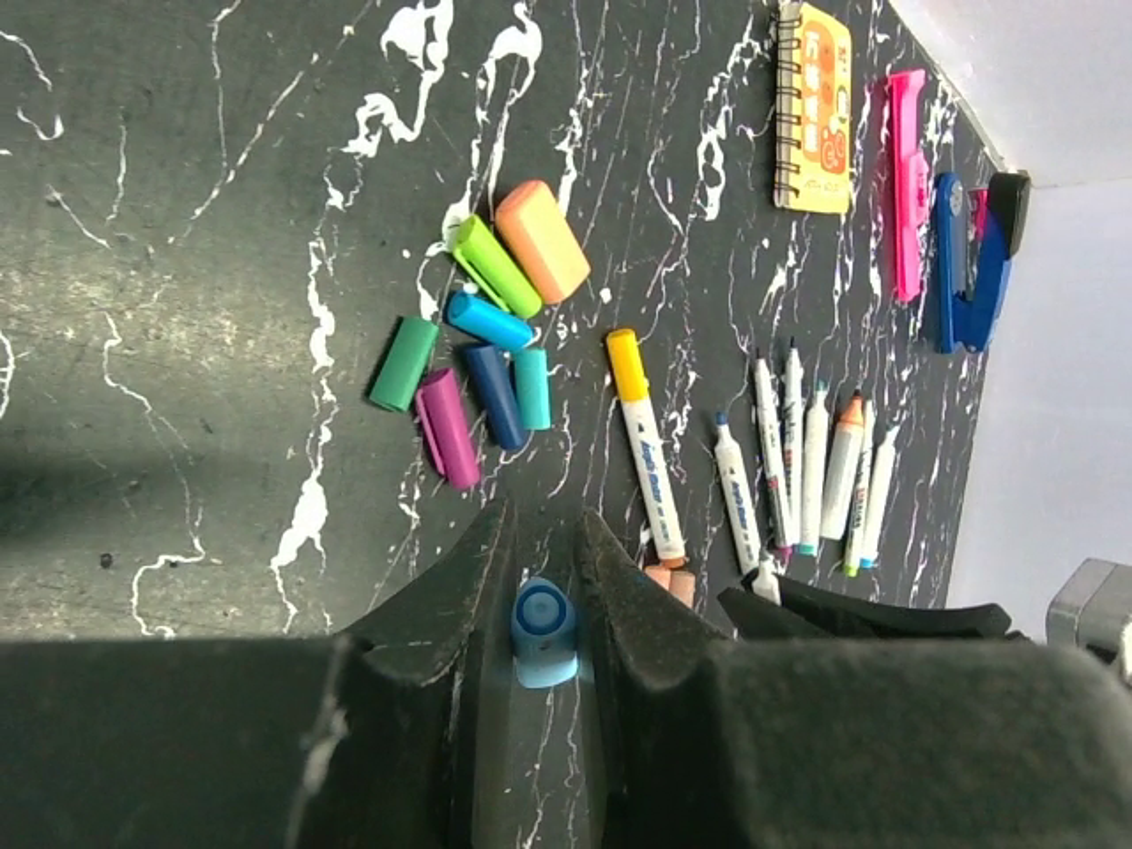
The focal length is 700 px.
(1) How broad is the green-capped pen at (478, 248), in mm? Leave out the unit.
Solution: 15
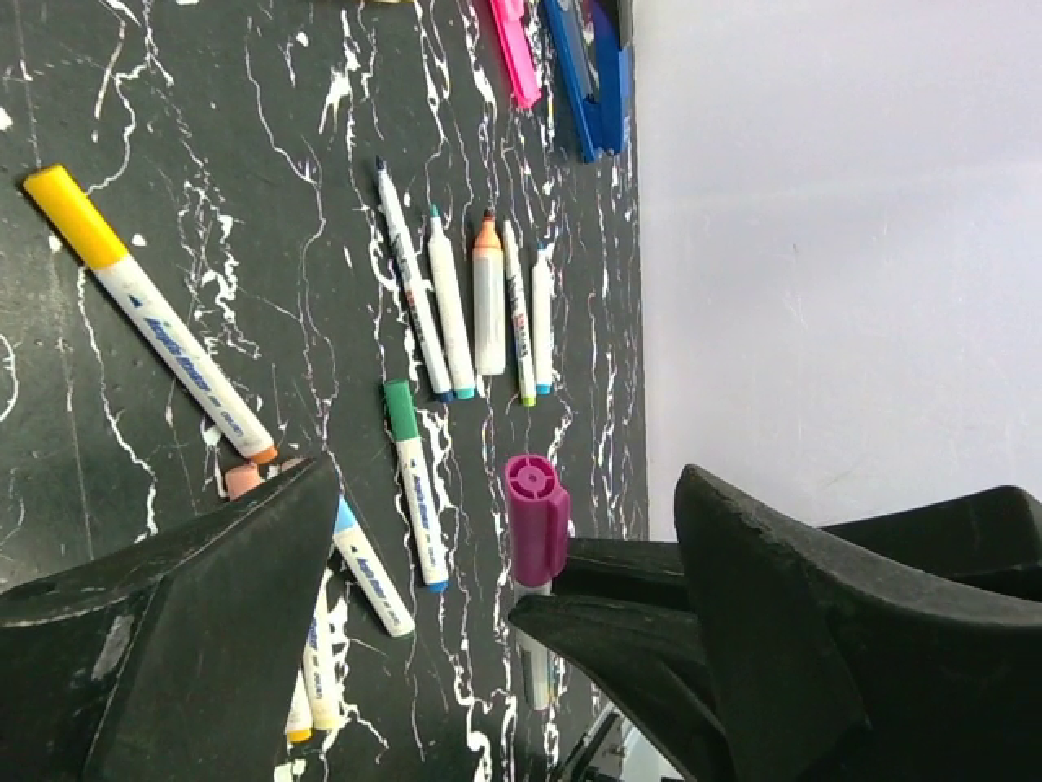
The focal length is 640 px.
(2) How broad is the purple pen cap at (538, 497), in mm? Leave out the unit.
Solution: 14
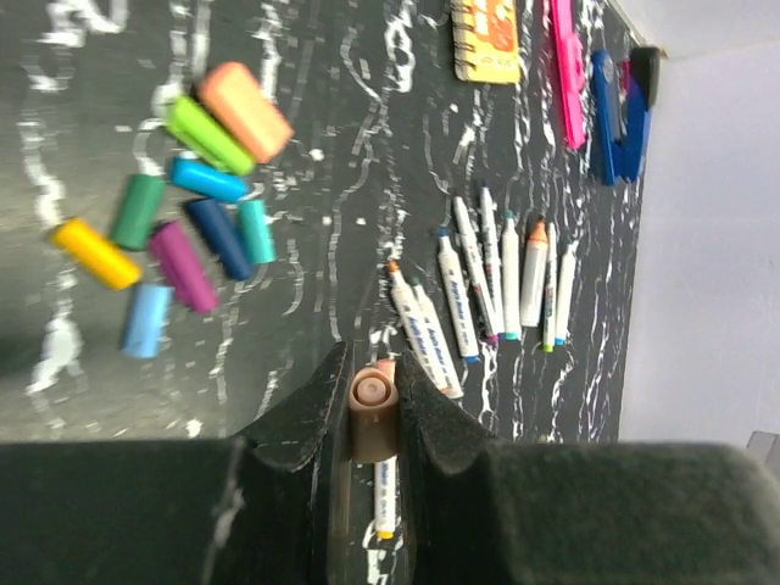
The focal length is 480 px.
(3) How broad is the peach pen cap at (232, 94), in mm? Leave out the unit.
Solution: 22
